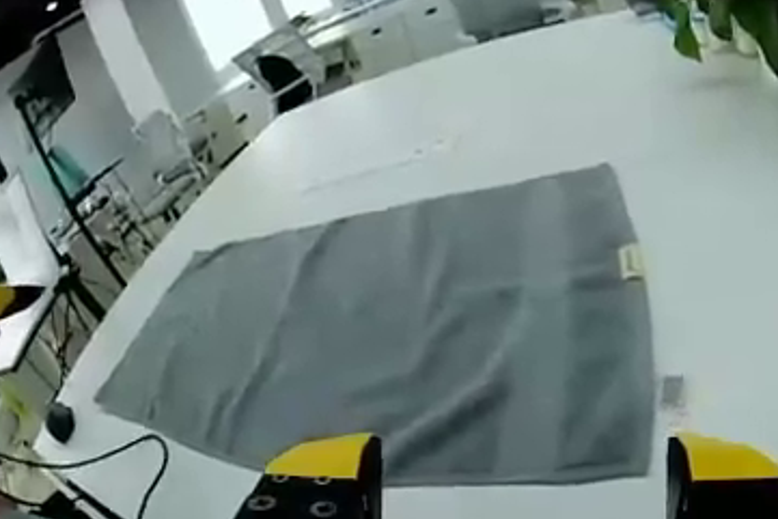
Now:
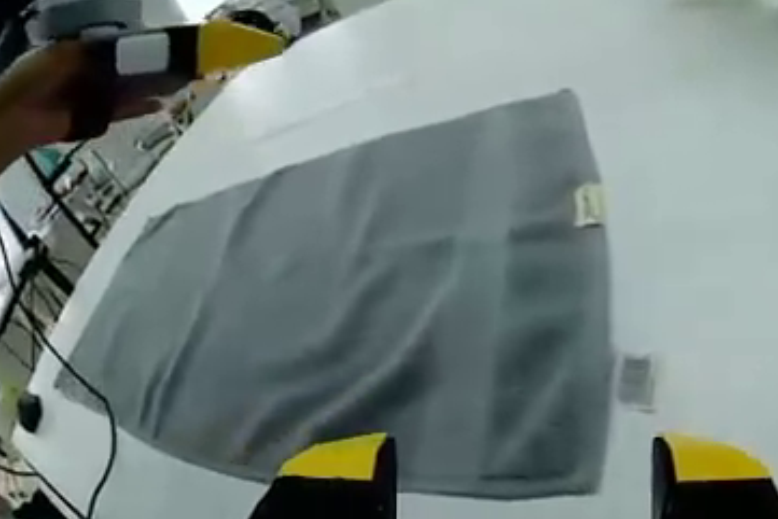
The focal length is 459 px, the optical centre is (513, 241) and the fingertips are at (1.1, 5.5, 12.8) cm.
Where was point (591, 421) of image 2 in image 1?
[641, 423]
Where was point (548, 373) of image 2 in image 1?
[605, 390]
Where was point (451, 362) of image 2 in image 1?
[525, 385]
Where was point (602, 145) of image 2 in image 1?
[636, 211]
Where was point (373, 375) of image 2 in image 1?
[455, 396]
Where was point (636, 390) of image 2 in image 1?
[674, 400]
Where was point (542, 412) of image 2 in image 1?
[603, 418]
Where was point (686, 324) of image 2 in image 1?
[713, 352]
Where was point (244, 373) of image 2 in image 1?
[326, 395]
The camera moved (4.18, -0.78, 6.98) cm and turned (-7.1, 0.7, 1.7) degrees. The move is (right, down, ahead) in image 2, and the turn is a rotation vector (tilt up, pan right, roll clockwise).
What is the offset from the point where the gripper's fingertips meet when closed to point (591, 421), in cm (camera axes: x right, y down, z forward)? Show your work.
In image 1: (641, 423)
Lens distortion: too large to triangulate
Depth ≈ 20.4 cm
Right of the camera ≈ 3.7 cm
Down from the camera ≈ 8.6 cm
Offset = (right, down, depth) - fingertips = (3.7, 8.6, 20.4) - (1.1, 5.5, 12.8) = (2.6, 3.1, 7.6) cm
If I closed now, would that point be between the fingertips? no
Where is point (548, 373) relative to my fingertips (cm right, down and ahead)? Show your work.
In image 1: (605, 390)
Lens distortion: too large to triangulate
Depth ≈ 22.8 cm
Right of the camera ≈ 1.8 cm
Down from the camera ≈ 6.8 cm
Offset = (right, down, depth) - fingertips = (1.8, 6.8, 22.8) - (1.1, 5.5, 12.8) = (0.7, 1.3, 10.0) cm
If I closed now, would that point be between the fingertips? no
